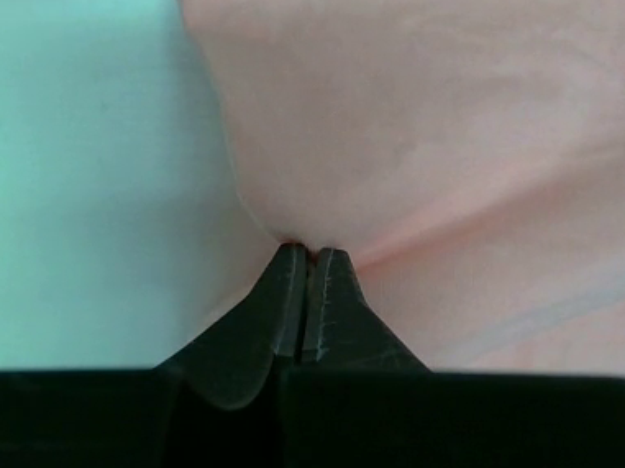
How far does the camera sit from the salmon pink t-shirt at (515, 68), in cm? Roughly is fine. 20 cm
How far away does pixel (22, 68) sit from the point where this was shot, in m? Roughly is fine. 0.19 m
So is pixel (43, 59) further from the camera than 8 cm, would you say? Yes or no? yes
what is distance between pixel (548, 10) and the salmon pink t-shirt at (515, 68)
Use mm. 21 mm
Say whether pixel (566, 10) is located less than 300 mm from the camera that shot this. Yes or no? yes
